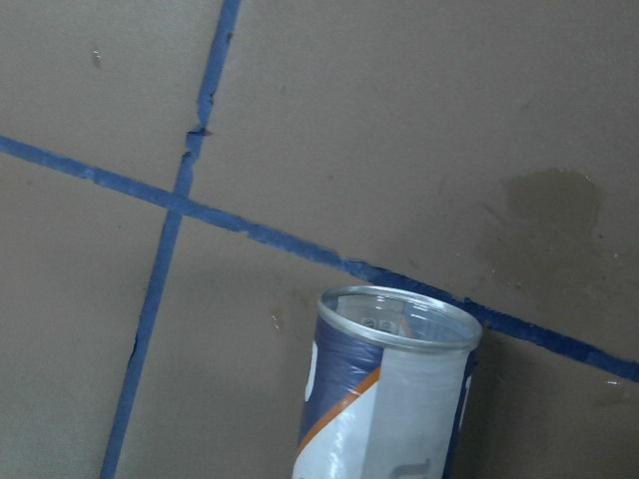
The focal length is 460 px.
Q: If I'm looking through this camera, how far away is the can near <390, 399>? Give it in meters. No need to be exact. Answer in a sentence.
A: Along the camera's viewing axis, the can near <390, 399> is 0.19 meters out.
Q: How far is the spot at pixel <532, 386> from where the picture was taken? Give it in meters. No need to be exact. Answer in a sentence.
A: The range from the camera to the spot at pixel <532, 386> is 0.24 meters.
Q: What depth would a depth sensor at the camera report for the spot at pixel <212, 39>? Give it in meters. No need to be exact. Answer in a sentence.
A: The distance from the camera to the spot at pixel <212, 39> is 0.26 meters.
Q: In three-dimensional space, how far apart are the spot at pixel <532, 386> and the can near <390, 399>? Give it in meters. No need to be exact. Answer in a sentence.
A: The 3D distance between the spot at pixel <532, 386> and the can near <390, 399> comes to 0.10 meters.
